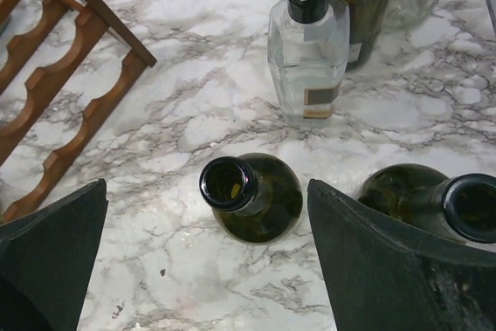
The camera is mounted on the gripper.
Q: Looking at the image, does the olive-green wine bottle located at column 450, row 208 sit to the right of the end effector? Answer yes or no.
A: Yes.
